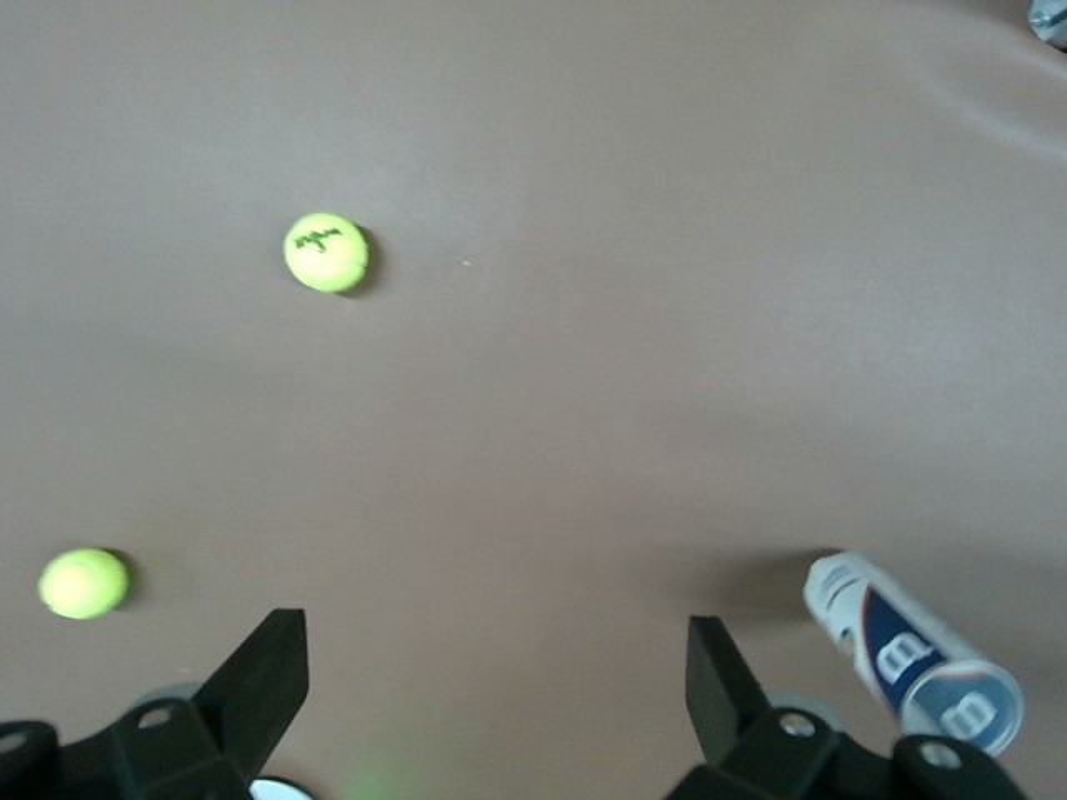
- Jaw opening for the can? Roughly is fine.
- Around 3 in.
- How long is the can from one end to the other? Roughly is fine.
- Around 8 in.
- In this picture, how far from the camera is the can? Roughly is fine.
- Around 18 in.
